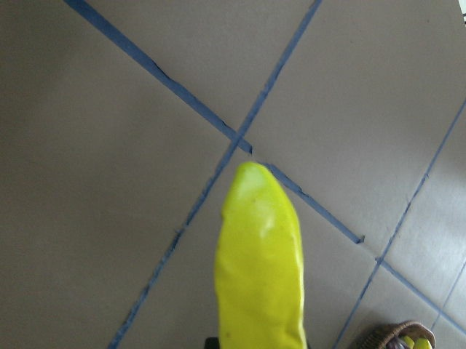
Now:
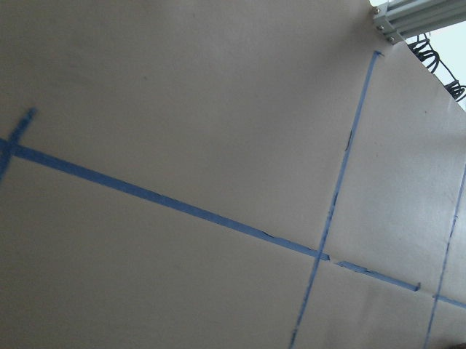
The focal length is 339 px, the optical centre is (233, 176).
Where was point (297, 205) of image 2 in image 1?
[219, 51]
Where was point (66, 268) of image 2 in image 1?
out of view
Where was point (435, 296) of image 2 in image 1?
[378, 259]
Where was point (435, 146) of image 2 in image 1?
[425, 77]
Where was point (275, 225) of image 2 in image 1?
[176, 62]
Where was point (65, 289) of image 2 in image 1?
out of view
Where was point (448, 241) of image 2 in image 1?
[409, 201]
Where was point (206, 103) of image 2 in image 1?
out of view
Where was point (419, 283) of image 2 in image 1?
[363, 236]
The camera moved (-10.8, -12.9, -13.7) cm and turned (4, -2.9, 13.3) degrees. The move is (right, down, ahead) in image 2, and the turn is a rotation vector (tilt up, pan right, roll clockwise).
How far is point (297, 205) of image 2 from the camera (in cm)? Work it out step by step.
In image 1: (219, 51)
Lens distortion: small
With the camera's turn undone = (219, 51) rotated by (-4, 2.9, -13.3) degrees = (211, 82)
Disparity in y = 82 - 205 = -123 px
Pixels from centre = 82 - 176 = -94 px
Depth = (focal length * move down - pixels from centre * move ahead) / disparity = (339 * (-12.9) - (-94) * (-13.7)) / (-123) = (-4373.1 - 1287.8) / (-123) = -5660.9 / (-123) = 46.0 cm
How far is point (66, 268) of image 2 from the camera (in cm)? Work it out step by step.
In image 1: out of view, so can't triangulate
Depth: about 30.1 cm
